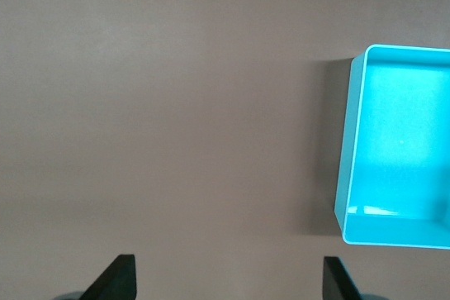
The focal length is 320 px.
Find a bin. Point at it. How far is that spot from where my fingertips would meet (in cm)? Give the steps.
Where the fingertips would meet: pixel (232, 263), depth ≈ 16.4 cm
Bin: pixel (347, 162), depth ≈ 53.9 cm
Forward = object depth - fingertip depth = 53.9 - 16.4 = 37.5 cm
Right of the fingertips ≈ 16.8 cm
Down from the fingertips ≈ -3.3 cm
Straight-line distance = √(forward² + right² + down²) = √(37.5² + 16.8² + (-3.3)²) = 41.2 cm
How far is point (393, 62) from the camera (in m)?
0.570
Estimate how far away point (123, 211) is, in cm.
63.2
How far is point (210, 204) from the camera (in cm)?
62.7
